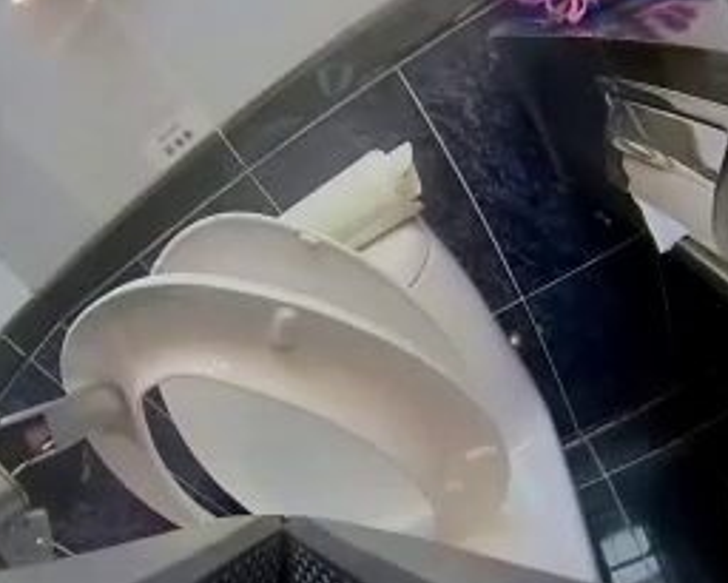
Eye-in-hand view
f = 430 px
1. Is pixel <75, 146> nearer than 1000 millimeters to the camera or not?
Yes
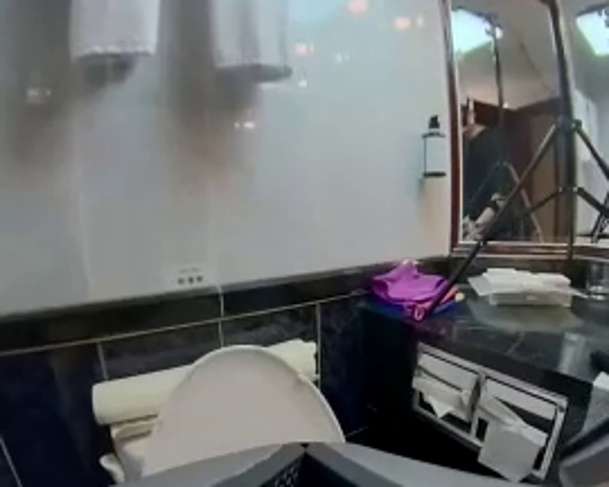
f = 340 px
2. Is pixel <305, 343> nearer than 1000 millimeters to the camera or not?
Yes
